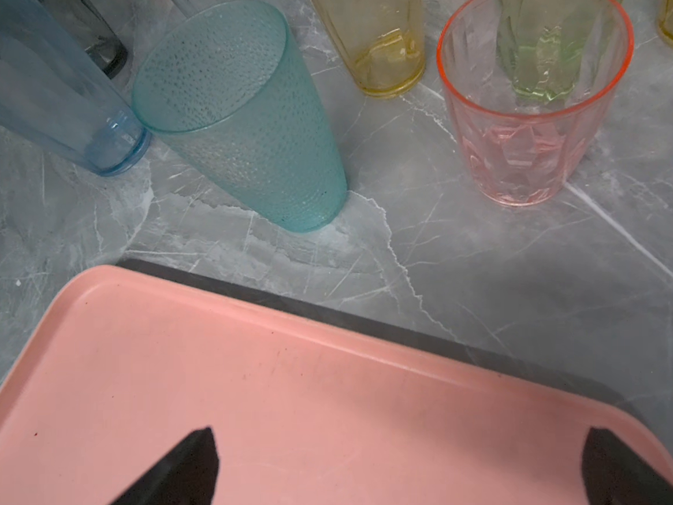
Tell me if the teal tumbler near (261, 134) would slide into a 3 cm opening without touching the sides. No.
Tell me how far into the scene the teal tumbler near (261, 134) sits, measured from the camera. Maybe 17.6 cm.
